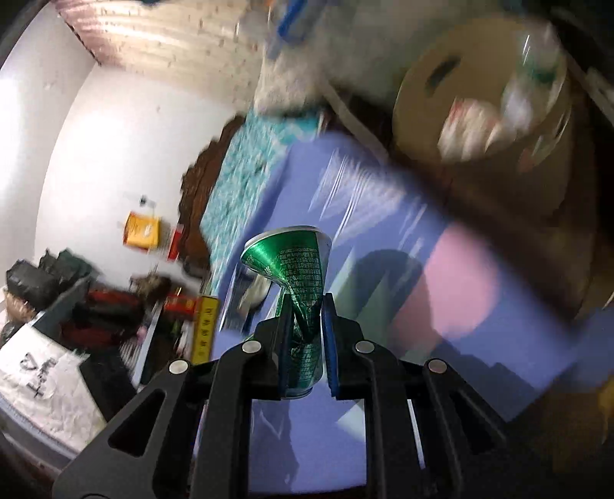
### What's the camera's distance to the surface at 219,102, in centimetres? Round it.
209 centimetres

### Please compute the straight-line distance between the surface at 179,100 and the surface at 490,188. (in centimetres) Round it.
280 centimetres

### depth of the surface at 345,221
(in centimetres) Round it.
23 centimetres

### Please tell me the depth of the surface at 343,377 as seen from the camera. (in centimetres) Round it.
7 centimetres

### What is the direct line distance between the surface at 219,102 and the surface at 499,339, in centimetres? Round it.
277 centimetres

### How much more distant from the viewpoint is the surface at 179,100 than the surface at 490,188, in centimetres? Round it.
179 centimetres

